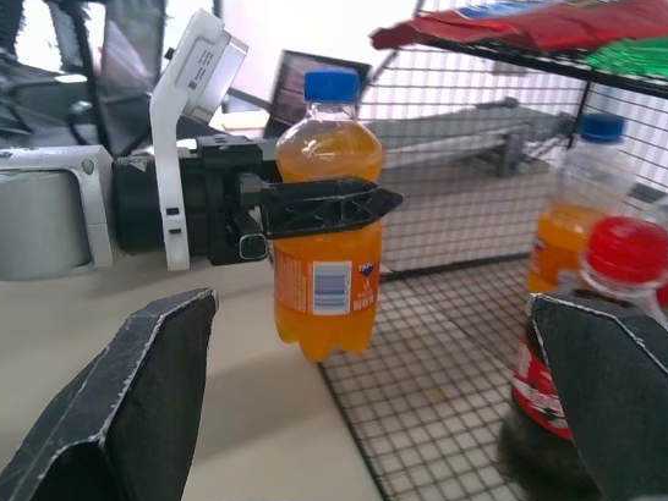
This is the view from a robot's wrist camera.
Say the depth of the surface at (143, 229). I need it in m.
0.240
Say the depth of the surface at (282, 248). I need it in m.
0.256
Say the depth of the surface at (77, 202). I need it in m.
0.221
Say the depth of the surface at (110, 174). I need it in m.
0.235
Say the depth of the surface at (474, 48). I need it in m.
0.240
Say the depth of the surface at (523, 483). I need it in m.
0.258
